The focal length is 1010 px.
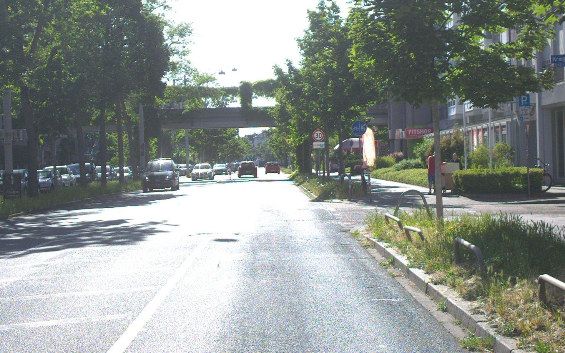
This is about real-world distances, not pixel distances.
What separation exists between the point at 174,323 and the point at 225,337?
0.83 metres

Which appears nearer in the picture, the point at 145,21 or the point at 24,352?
the point at 24,352

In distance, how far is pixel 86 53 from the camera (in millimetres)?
50898

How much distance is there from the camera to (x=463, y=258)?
12452 mm

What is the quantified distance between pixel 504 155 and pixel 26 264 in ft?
102

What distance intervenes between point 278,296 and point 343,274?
2.32m

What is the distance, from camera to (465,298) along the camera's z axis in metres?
10.3

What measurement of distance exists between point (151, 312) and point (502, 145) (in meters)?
35.0

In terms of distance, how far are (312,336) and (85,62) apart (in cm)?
4234

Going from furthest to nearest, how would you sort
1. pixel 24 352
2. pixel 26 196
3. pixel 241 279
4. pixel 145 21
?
pixel 145 21, pixel 26 196, pixel 241 279, pixel 24 352

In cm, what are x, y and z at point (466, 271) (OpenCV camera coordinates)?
(211, 111, 1142)

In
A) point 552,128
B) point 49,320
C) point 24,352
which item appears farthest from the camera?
point 552,128

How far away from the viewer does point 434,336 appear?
8941mm

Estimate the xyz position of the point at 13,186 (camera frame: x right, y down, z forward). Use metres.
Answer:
(-9.44, 0.47, 35.61)

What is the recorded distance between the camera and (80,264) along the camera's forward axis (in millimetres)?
14849

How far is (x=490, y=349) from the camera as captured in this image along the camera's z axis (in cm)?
819

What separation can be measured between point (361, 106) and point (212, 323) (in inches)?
1480

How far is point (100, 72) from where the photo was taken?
49.2 m

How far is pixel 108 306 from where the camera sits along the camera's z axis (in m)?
10.6

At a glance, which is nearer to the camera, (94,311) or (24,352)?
(24,352)

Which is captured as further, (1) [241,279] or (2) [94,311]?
(1) [241,279]

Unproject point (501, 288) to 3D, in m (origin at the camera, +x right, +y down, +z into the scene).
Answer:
(2.08, 1.08, 9.49)

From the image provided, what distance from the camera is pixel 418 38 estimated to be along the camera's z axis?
15515mm
